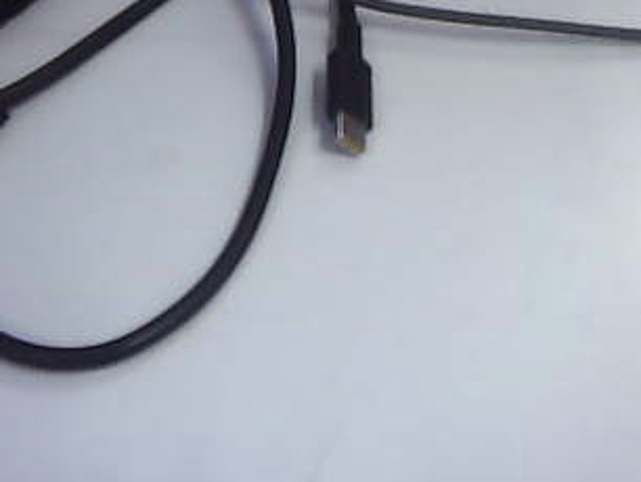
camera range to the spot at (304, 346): 170 mm.
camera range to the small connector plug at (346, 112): 191 mm.
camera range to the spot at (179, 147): 193 mm.
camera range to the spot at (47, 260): 180 mm.
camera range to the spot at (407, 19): 213 mm.
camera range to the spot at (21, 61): 205 mm.
